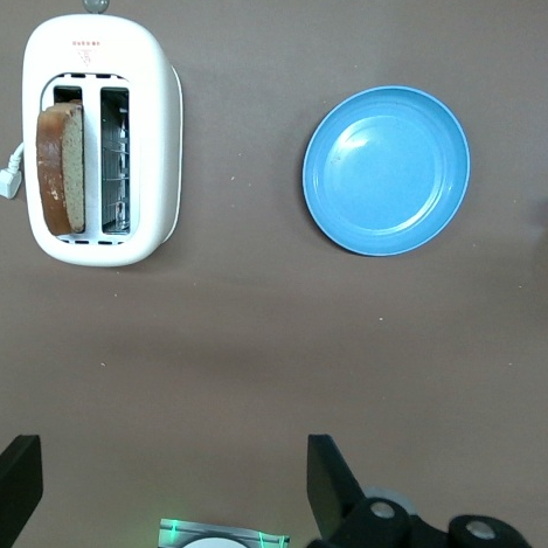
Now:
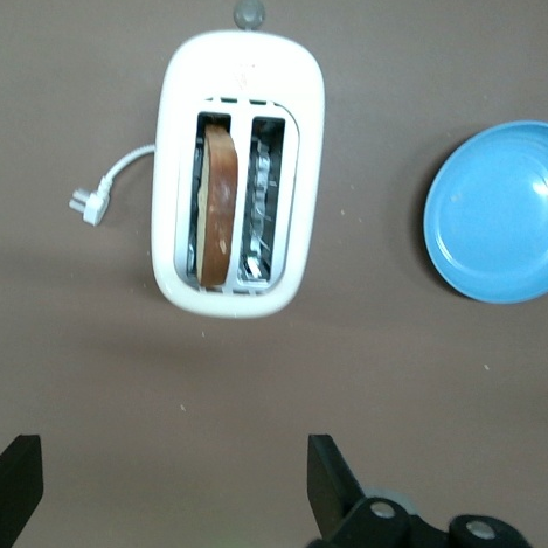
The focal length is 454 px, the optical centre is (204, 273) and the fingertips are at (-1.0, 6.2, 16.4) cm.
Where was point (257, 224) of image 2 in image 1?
[120, 185]
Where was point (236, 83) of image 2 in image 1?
[81, 60]
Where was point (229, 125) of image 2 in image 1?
[81, 97]
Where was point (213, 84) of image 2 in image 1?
[62, 62]
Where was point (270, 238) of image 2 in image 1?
[128, 195]
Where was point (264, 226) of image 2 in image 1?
[125, 185]
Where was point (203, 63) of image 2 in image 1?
[53, 43]
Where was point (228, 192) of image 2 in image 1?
[54, 147]
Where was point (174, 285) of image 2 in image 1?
[47, 239]
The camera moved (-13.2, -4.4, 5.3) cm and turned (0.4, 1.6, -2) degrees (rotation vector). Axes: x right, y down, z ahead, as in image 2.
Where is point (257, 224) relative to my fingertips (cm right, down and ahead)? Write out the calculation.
In image 1: (120, 185)
Lens distortion: small
Without the rotation = (120, 185) rotated by (-0.4, -1.6, 2) degrees = (110, 185)
Disparity in x = 110 - 257 = -147 px
Pixels from centre = 110 - 204 = -94 px
Depth = (focal length * move right - pixels from centre * move ahead) / disparity = (454 * (-13.2) - (-94) * 5.3) / (-147) = (-5992.8 - (-498.2)) / (-147) = -5494.6 / (-147) = 37.4 cm
Right of the camera = (x - centre x) * depth / focal length = (257 - 204) * 37.4 / 454 = 4.4 cm
Down from the camera = (y - centre y) * depth / focal length = (224 - 273) * 37.4 / 454 = -4.0 cm
From the fingertips = (right, down, depth) - fingertips = (4.4, -4.0, 37.4) - (-1.0, 6.2, 16.4) = (5.4, -10.2, 21.0) cm
If I closed now, would that point be between the fingertips? no
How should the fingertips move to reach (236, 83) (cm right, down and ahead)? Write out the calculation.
In image 1: (81, 60)
Lens distortion: small
Without the rotation = (81, 60) rotated by (-0.4, -1.6, 2) degrees = (75, 58)
Disparity in x = 75 - 236 = -161 px
Pixels from centre = 75 - 204 = -129 px
Depth = (focal length * move right - pixels from centre * move ahead) / disparity = (454 * (-13.2) - (-129) * 5.3) / (-161) = (-5992.8 - (-683.7)) / (-161) = -5309.1 / (-161) = 33.0 cm
Right of the camera = (x - centre x) * depth / focal length = (236 - 204) * 33.0 / 454 = 2.3 cm
Down from the camera = (y - centre y) * depth / focal length = (83 - 273) * 33.0 / 454 = -13.8 cm
From the fingertips = (right, down, depth) - fingertips = (2.3, -13.8, 33.0) - (-1.0, 6.2, 16.4) = (3.3, -20.0, 16.6) cm
If I closed now, would that point be between the fingertips? no
